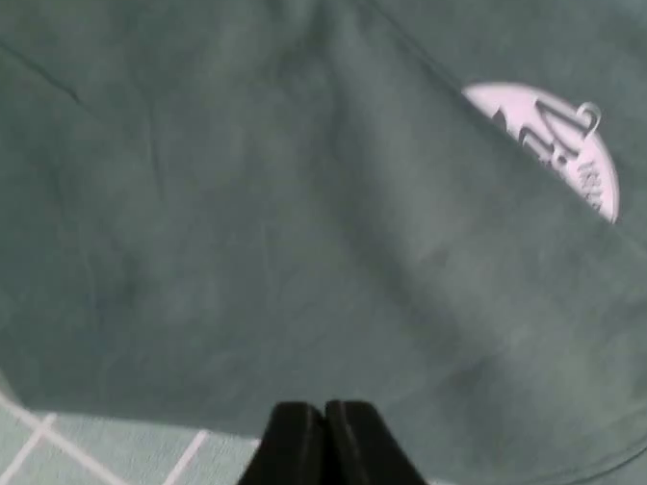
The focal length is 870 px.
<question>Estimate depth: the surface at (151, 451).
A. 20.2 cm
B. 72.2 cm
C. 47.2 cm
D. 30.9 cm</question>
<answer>D</answer>
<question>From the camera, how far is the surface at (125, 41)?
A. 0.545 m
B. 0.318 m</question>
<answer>B</answer>
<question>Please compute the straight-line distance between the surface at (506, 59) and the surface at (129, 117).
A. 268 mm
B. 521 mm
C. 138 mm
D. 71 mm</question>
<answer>C</answer>
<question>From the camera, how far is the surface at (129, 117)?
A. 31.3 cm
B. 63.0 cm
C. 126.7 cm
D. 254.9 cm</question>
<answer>A</answer>
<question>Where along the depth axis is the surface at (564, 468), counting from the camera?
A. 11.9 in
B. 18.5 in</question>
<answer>A</answer>
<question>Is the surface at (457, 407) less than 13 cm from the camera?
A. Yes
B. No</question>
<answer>B</answer>
